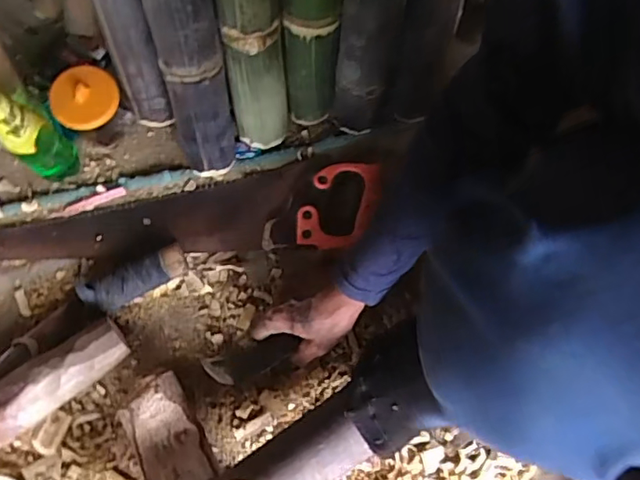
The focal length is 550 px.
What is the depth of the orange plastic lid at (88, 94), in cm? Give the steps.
Edge pixels: (48, 98), (120, 98)
True size ≈ 8.5 cm
Size in pixels = 120 − 48 = 72 px
Depth = focal length × true size ÷ size in pixels = 550 × 8.5 ÷ 72 = 64.9 cm
